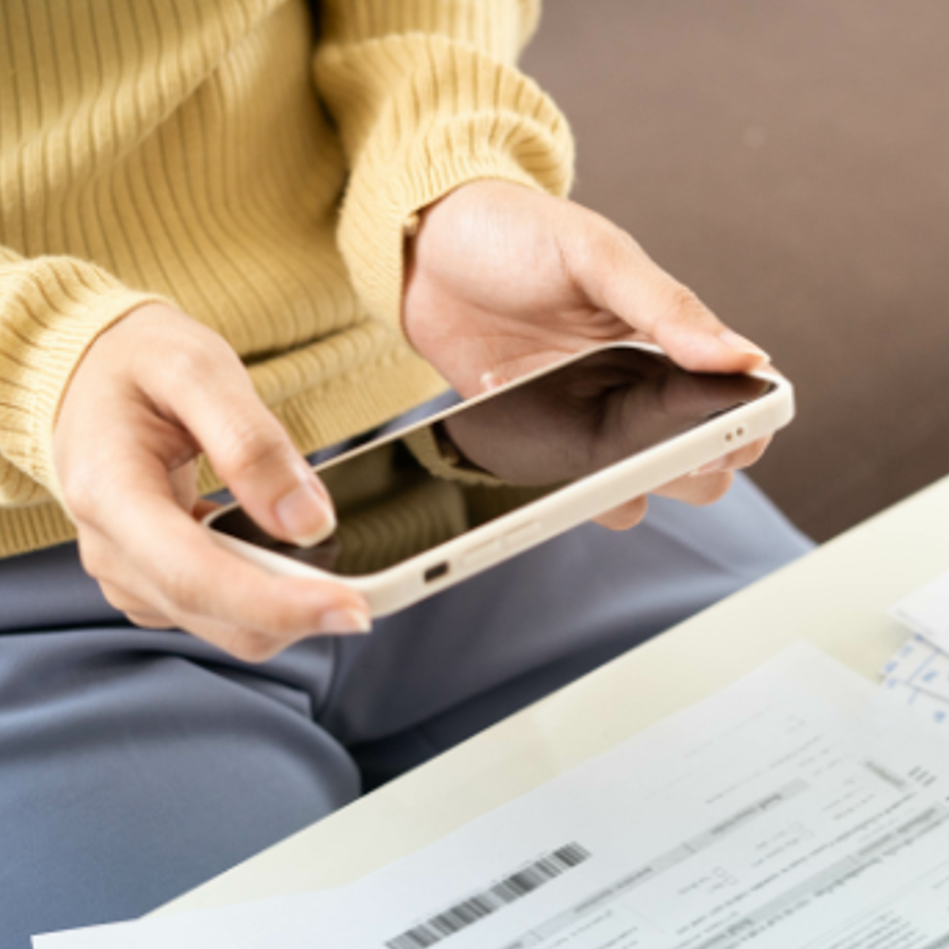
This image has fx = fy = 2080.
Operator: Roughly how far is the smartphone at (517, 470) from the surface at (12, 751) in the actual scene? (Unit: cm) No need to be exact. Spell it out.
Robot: twenty centimetres
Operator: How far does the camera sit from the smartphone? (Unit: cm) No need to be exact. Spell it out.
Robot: fifty-five centimetres
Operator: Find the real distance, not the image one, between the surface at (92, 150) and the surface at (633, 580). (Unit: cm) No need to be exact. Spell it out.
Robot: twenty-five centimetres
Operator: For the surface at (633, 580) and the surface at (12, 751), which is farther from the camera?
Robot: the surface at (633, 580)
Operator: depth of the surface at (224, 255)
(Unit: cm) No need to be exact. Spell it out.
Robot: seventy-three centimetres
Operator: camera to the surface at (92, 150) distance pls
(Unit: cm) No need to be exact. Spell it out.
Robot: sixty-nine centimetres
